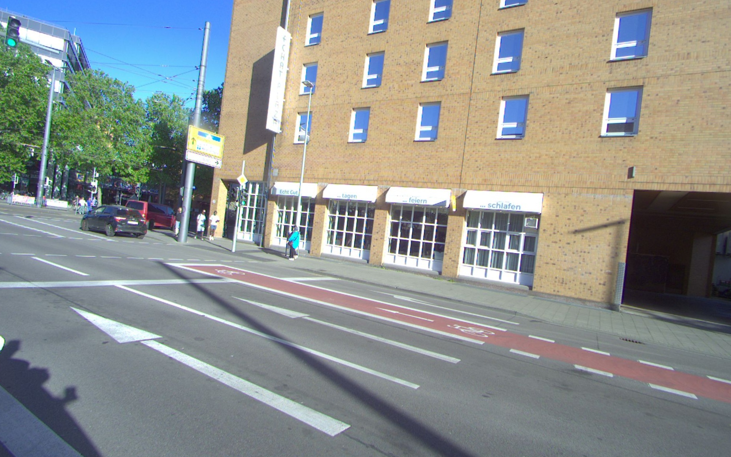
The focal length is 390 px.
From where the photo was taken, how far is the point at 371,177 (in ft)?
65.1

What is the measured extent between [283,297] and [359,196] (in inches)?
443

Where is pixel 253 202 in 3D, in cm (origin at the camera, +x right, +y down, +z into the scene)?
(-701, -157, 2446)

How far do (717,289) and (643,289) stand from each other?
8870 mm

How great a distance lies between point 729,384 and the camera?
6.45 meters

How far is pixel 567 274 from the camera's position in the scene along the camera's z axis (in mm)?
14923

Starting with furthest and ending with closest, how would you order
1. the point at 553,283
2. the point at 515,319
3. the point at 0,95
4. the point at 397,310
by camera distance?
the point at 0,95 > the point at 553,283 > the point at 515,319 > the point at 397,310

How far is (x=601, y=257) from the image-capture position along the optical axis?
14.4 metres

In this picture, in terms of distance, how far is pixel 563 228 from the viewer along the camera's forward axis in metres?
15.1

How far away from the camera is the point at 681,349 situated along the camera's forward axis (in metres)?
9.34

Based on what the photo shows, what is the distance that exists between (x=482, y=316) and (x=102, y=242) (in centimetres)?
1551

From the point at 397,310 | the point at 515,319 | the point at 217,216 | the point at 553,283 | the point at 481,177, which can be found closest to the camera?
the point at 397,310

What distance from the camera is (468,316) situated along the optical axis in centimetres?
994

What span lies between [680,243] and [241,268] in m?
28.4

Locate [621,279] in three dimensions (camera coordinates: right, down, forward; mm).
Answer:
(9299, 1783, 13966)

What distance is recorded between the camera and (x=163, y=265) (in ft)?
38.3

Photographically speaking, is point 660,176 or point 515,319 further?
point 660,176

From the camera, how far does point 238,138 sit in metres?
25.5

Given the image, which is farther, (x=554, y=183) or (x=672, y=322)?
(x=554, y=183)

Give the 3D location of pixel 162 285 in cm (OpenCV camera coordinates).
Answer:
(-433, 117, 823)

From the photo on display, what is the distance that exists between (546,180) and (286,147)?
14.4 metres

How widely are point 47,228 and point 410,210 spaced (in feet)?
58.8

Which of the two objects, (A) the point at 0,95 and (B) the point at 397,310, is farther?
(A) the point at 0,95
